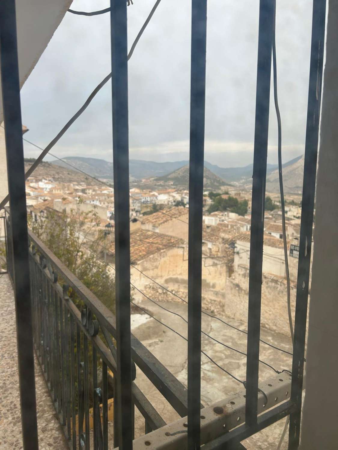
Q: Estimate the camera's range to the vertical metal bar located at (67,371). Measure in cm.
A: ~222.9 cm
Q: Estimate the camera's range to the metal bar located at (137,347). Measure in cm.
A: ~188.4 cm
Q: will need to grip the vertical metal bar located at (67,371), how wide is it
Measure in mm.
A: ~17 mm
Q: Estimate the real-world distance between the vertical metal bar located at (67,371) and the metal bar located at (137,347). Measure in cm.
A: ~52.7 cm
